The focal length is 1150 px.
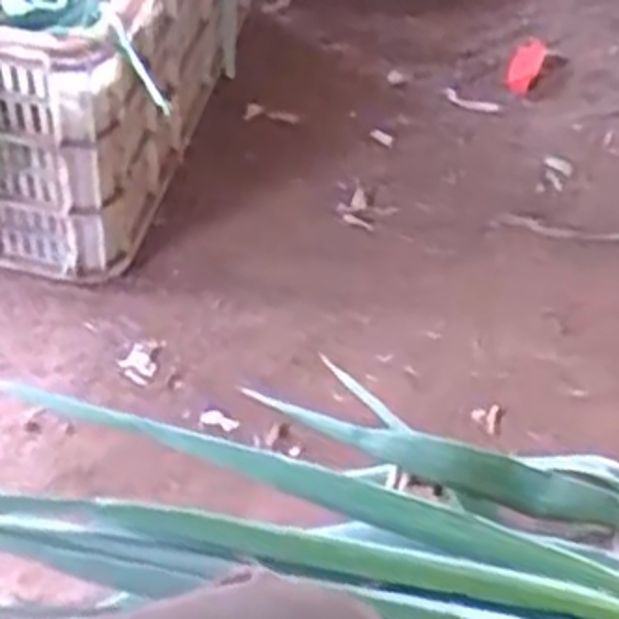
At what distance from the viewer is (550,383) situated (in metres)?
1.231

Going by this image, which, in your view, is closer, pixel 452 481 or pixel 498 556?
pixel 498 556

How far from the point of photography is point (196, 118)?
4.798ft

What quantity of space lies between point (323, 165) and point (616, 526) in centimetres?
72.6

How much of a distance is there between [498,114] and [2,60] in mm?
727

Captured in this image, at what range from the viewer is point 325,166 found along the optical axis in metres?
1.397

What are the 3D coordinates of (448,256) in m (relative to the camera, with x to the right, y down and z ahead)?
(0.161, -0.062, 1.336)

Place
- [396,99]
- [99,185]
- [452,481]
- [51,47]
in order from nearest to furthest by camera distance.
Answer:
[452,481], [51,47], [99,185], [396,99]

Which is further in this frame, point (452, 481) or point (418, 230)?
point (418, 230)

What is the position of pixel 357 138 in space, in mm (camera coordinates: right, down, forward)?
(60, -216, 1450)

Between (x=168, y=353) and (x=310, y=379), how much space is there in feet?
0.500

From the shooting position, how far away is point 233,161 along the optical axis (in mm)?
1455

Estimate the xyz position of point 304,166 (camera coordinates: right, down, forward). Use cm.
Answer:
(-0.6, -17.4, 139.2)

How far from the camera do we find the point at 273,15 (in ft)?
5.268

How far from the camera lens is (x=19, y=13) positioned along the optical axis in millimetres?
1138

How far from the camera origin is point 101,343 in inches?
47.46

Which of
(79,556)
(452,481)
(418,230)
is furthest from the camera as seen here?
(418,230)

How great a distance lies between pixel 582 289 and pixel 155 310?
0.470 metres

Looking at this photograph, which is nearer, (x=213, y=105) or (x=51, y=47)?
(x=51, y=47)

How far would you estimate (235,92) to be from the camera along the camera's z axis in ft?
4.813

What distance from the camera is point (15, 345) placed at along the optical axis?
119.7cm

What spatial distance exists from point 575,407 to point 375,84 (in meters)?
0.531

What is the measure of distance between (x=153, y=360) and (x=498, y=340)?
0.380 meters
